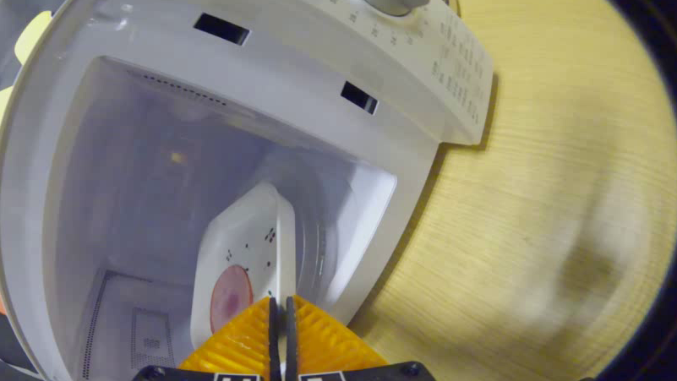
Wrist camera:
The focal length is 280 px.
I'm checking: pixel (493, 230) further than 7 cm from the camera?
Yes.
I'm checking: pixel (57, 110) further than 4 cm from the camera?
Yes.
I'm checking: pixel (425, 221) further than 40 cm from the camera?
No.
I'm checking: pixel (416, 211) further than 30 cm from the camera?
No.
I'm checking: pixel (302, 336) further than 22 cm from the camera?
No.
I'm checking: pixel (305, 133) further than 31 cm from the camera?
No.
